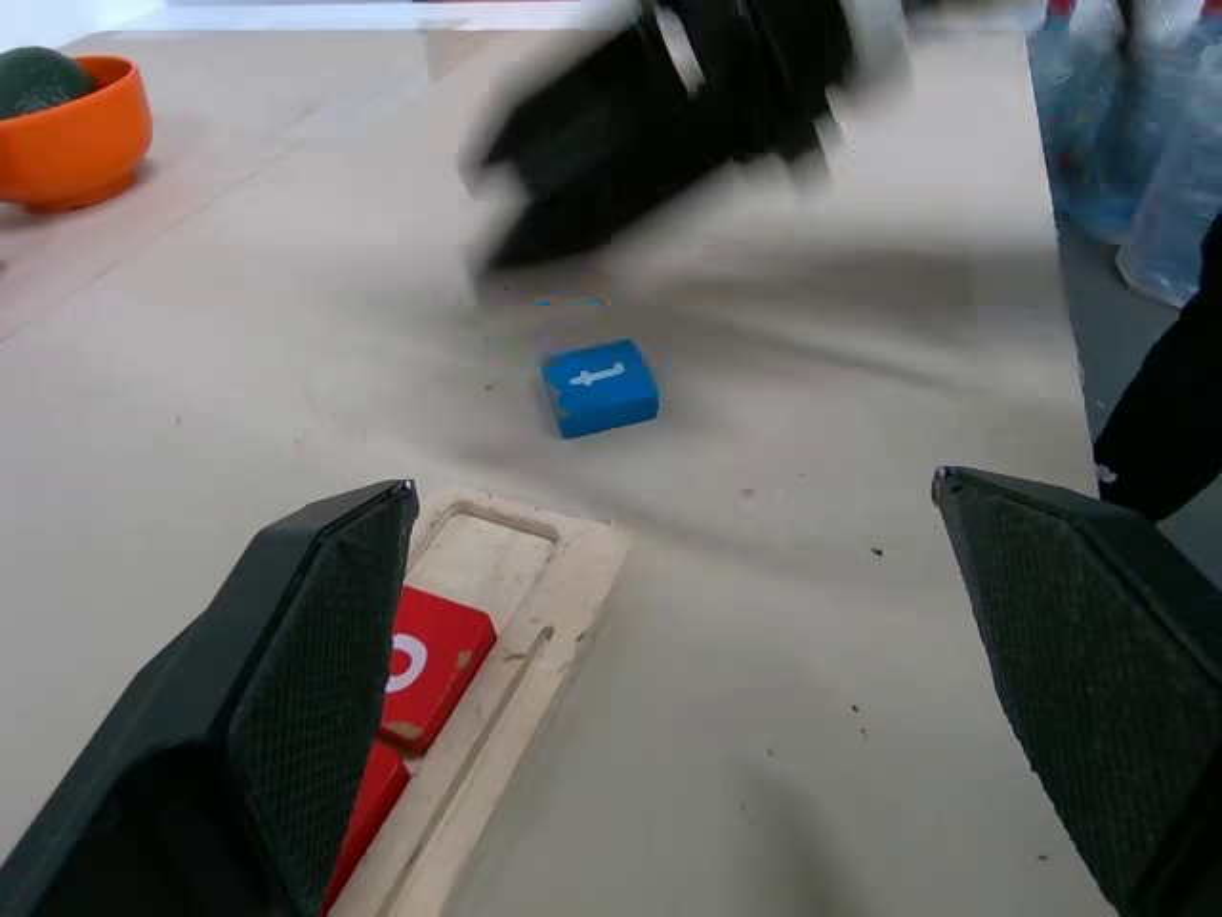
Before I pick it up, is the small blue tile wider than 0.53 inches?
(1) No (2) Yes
2
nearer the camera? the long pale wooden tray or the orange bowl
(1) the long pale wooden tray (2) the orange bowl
1
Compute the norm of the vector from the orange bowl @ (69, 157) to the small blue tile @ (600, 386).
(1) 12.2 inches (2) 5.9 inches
1
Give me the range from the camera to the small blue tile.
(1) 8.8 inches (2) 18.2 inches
1
